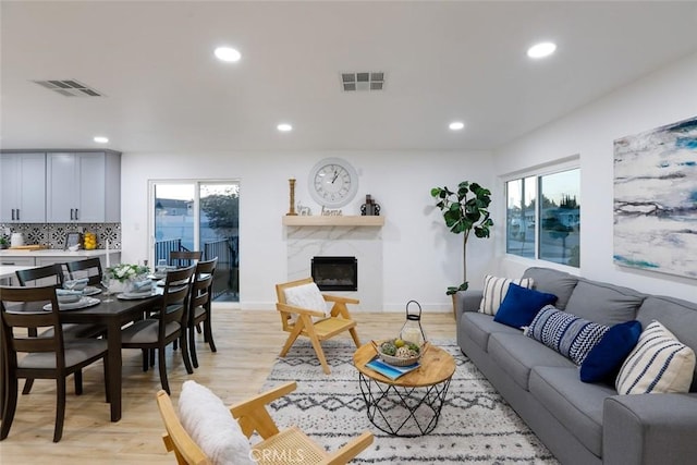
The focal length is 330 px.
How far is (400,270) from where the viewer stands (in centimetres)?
526

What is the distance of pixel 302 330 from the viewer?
338cm

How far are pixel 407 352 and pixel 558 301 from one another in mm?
1568

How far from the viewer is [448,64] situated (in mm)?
2352

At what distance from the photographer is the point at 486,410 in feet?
8.27

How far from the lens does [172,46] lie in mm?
2104

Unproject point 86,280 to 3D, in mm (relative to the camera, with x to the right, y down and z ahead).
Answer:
(-2331, 426, 2975)

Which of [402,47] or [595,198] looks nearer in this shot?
[402,47]

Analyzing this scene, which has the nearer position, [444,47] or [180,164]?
[444,47]

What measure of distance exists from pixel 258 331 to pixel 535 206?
157 inches

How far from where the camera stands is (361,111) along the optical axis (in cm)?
336

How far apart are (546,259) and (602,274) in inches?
45.4

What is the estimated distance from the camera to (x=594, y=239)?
3080mm

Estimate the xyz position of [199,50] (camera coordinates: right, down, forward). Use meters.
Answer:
(-0.96, -1.17, 2.16)

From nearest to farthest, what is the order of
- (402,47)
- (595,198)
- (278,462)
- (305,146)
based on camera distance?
(278,462) → (402,47) → (595,198) → (305,146)

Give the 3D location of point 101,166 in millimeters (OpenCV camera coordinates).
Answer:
(-3791, -1021, 5137)

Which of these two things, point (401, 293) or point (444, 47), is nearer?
point (444, 47)

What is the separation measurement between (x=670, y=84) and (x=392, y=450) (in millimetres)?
3134

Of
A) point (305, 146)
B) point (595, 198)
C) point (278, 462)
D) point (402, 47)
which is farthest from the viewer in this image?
point (305, 146)

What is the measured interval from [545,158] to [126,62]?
4117mm

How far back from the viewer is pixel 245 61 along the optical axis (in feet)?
7.55

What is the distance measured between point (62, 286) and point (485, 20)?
380cm

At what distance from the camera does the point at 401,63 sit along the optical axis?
233 centimetres
